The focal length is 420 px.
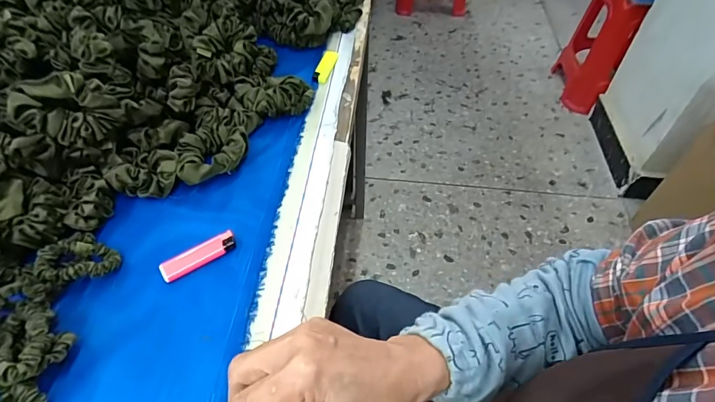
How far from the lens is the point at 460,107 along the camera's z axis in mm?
2083

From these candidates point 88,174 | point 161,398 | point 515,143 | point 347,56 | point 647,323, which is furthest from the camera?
point 515,143

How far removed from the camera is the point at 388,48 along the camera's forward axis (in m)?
2.514

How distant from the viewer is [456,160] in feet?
5.853

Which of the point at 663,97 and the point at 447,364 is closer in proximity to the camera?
the point at 447,364

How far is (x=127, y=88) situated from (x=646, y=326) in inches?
23.95

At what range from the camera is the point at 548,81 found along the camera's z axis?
7.736ft

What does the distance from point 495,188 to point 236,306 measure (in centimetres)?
142.1

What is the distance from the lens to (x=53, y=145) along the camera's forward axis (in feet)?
1.539

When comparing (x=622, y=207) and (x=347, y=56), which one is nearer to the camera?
(x=347, y=56)

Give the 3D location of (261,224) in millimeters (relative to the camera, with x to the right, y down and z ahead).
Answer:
(-113, 28, 494)

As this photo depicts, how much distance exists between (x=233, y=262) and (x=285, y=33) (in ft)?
1.528

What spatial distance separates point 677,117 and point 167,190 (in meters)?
1.625

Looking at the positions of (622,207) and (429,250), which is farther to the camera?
(622,207)

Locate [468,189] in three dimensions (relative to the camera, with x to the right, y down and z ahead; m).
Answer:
(0.435, -0.045, 1.654)

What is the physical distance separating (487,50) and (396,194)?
148.0 cm

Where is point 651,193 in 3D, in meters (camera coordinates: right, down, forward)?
(1.063, -0.027, 1.521)

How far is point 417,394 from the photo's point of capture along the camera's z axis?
277 mm

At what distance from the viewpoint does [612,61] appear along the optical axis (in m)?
2.013

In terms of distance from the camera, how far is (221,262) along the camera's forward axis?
1.492 ft

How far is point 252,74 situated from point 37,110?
0.942 feet

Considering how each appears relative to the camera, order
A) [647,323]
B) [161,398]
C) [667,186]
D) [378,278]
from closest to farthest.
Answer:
[647,323] < [161,398] < [378,278] < [667,186]

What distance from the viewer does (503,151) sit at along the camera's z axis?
1848mm
